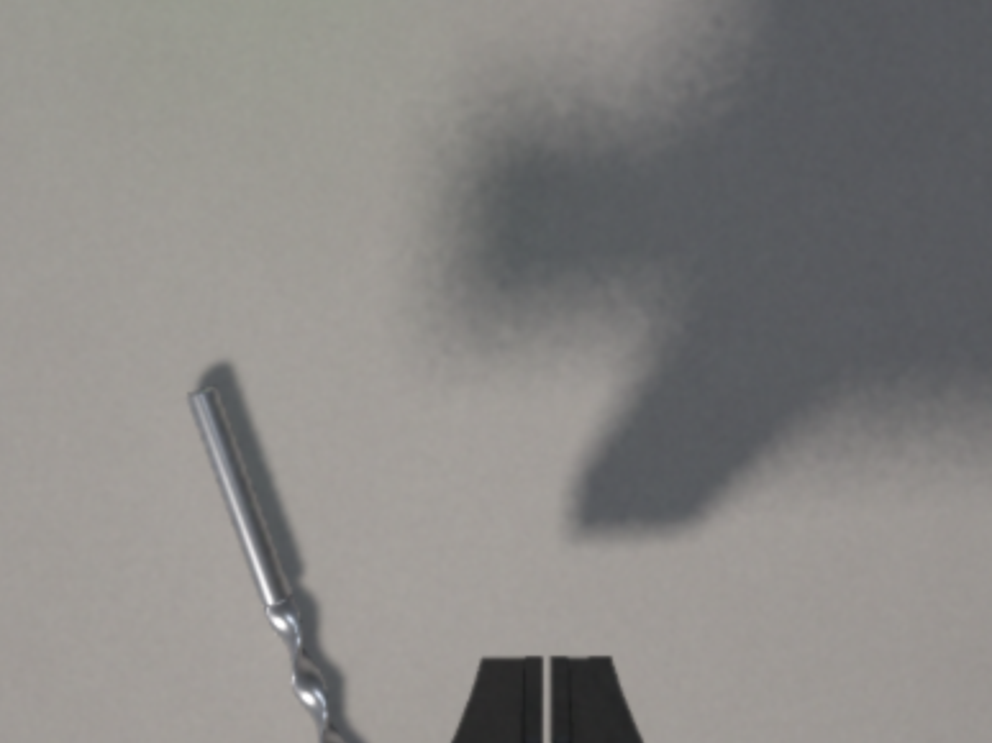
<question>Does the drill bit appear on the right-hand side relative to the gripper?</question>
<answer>No.</answer>
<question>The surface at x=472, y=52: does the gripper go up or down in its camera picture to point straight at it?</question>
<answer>up</answer>
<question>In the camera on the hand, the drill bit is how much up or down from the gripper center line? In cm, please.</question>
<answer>up 0.5</answer>
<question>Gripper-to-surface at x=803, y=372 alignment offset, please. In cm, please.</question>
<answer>right 2.9, up 2.5</answer>
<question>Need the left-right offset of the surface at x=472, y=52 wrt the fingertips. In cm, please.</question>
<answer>left 0.8</answer>
